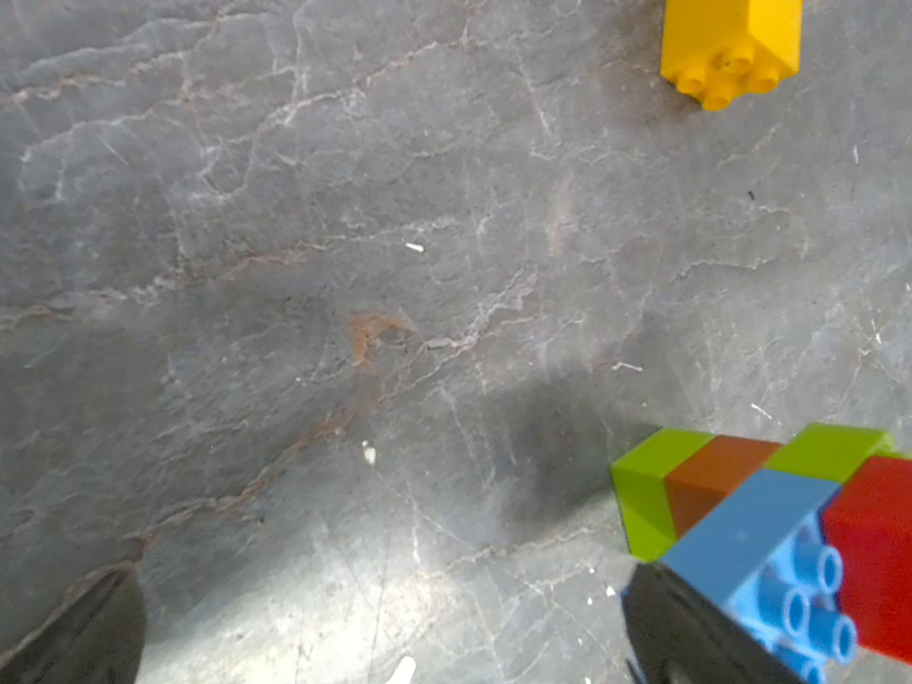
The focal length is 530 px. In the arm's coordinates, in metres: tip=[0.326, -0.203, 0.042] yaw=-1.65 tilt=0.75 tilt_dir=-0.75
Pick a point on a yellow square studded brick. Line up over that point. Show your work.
Yellow square studded brick: pixel (734, 12)
Going straight down, the gripper lands at: (304, 541)
Error right in the image ≈ 0.138 m
Error up in the image ≈ 0.148 m
Image right, in the arm's axes = (cos(yaw), sin(yaw)) = (cos(-1.65), sin(-1.65)) = (-0.079, -0.997)
Image up, in the arm's axes = (-sin(yaw), cos(yaw)) = (0.997, -0.079)
Move = error right × image right + error up × image up = 0.138 × (-0.079, -0.997) + 0.148 × (0.997, -0.079) = (0.137, -0.149) m
New position = tip + move = (0.326, -0.203) + (0.137, -0.149) = (0.463, -0.352) m
Length of the move = √(0.137² + (-0.149)²) = 0.202 m
Lined up before the move (within 0.02 m)? 0.202 ≥ 0.02, so no
